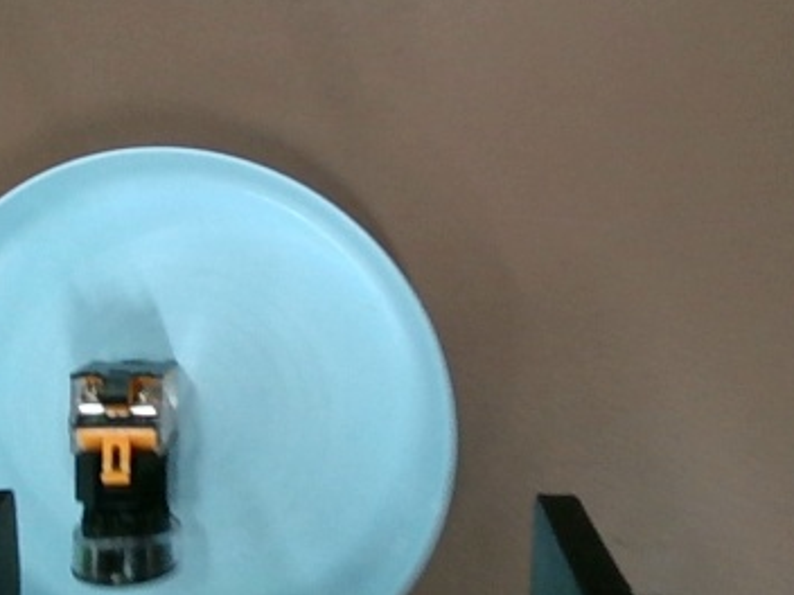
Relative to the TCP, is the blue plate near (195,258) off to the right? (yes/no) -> No.
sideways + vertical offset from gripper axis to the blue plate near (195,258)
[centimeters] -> Left 3.5 cm, up 3.5 cm.
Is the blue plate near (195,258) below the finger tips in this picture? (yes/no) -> No.
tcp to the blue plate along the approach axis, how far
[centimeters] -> Roughly 13.3 cm.
